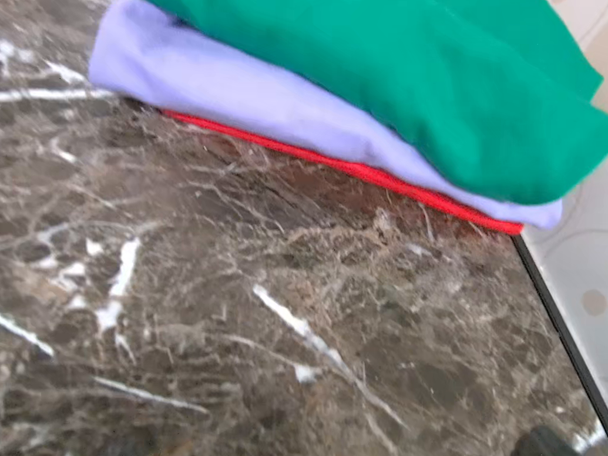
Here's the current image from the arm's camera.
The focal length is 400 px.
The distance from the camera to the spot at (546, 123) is 174 millimeters.
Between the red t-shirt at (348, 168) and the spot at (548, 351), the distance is 151 millimeters.
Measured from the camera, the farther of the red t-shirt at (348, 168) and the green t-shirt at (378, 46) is the red t-shirt.
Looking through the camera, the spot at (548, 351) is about 216 millimeters away.
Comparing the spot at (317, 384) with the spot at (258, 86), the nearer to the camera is the spot at (317, 384).
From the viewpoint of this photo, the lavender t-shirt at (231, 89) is 192 millimeters away.
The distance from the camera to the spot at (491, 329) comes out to 212 millimeters.
